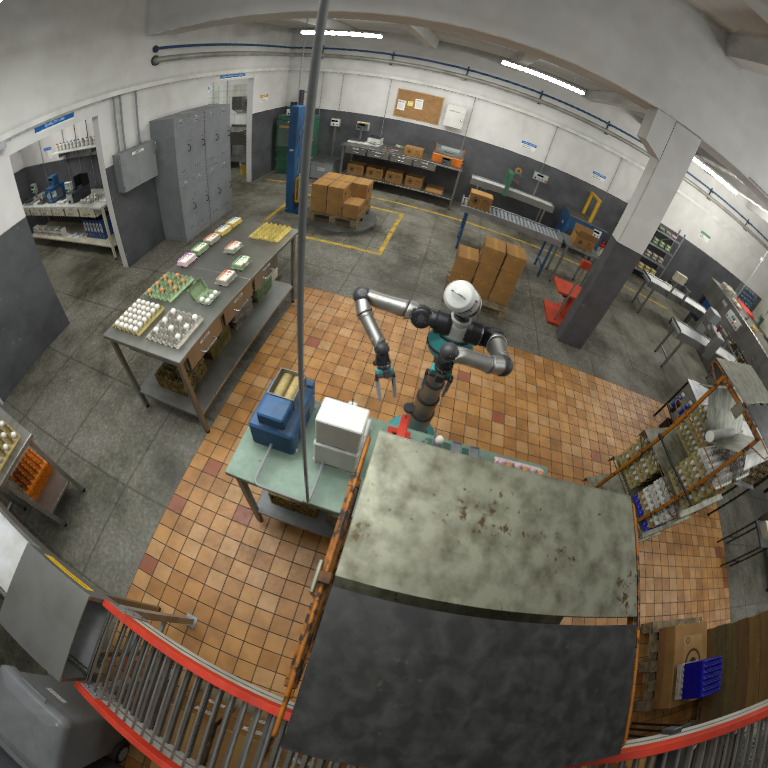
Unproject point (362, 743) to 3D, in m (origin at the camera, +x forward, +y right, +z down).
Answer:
(0.377, -0.037, 0.617)

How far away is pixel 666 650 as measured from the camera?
154.2 cm

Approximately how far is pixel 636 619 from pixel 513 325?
149.67 inches

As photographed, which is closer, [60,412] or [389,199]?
[60,412]

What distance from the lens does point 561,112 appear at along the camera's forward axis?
454.0 cm

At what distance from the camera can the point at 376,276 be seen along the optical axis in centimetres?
416.4

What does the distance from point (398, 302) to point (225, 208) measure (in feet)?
15.549

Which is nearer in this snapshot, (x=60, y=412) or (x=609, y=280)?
(x=60, y=412)

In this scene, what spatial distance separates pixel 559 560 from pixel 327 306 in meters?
3.390

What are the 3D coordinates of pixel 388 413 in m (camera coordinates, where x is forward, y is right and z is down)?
(2.912, 0.037, 0.245)

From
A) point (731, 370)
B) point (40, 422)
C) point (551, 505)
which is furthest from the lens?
point (40, 422)

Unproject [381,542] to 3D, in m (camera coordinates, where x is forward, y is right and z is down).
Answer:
(0.637, -0.005, 0.308)

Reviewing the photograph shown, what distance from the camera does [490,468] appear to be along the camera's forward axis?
78.2 cm

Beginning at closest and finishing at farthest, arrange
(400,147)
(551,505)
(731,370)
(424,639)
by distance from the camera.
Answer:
(424,639) < (551,505) < (731,370) < (400,147)

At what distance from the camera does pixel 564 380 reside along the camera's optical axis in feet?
11.696

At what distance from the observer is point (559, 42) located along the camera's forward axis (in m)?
1.666

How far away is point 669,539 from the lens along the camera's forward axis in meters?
2.442

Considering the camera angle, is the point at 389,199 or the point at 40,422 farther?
the point at 389,199

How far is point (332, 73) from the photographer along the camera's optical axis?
491.9cm

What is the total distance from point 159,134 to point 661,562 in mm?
7216

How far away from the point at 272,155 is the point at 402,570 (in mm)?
7897

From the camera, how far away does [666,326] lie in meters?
5.167

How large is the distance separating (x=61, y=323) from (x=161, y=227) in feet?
6.637
